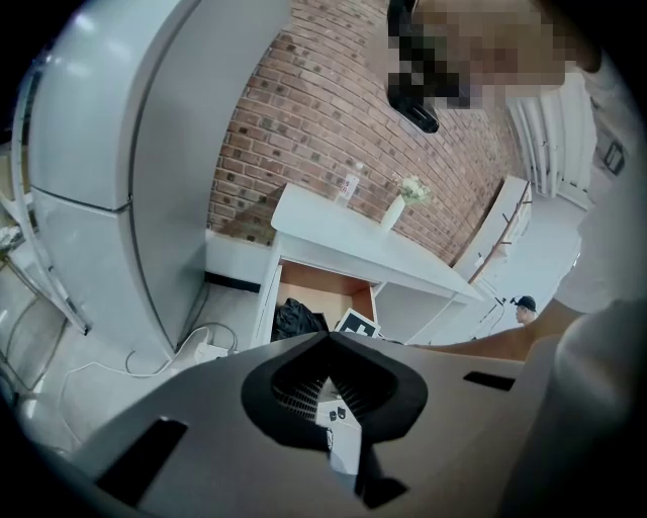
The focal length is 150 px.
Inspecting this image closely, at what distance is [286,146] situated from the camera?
0.60 m

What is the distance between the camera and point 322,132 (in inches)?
23.70

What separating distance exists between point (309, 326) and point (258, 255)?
0.66 m

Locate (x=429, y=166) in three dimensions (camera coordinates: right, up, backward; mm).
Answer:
(661, 585, -790)

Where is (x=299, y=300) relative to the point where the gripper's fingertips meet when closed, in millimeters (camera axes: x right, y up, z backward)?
(-84, -72, -316)

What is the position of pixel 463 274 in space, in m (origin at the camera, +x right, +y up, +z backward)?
(1.390, -0.176, -1.241)

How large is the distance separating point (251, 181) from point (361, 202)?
1.967 ft

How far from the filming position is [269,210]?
2.483 ft

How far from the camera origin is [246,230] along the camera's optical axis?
30.74 inches

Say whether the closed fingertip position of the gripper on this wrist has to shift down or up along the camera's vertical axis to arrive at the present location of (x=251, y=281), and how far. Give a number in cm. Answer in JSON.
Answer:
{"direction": "down", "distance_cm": 10.2}

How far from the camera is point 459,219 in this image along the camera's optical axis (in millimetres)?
1094

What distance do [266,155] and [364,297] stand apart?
0.73m

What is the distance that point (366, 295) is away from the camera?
0.46 meters

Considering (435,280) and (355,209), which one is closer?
(435,280)

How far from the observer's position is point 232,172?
0.61 m

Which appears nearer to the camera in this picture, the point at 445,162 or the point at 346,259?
the point at 346,259

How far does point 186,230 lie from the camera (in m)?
0.45

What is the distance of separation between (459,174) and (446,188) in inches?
7.00

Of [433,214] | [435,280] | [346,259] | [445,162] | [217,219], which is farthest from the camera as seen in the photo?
[433,214]

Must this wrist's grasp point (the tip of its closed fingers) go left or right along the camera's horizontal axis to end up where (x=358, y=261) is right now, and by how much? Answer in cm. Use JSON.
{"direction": "right", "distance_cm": 6.6}

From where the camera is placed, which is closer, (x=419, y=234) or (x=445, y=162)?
(x=445, y=162)

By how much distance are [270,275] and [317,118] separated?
2.368 feet

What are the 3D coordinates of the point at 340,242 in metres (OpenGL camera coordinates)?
(0.026, 0.028, -0.280)

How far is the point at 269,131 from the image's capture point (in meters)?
0.55

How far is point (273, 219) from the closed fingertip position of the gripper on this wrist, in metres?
0.19

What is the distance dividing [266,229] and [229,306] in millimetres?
499

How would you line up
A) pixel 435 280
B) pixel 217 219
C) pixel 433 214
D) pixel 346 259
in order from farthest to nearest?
pixel 433 214, pixel 217 219, pixel 435 280, pixel 346 259
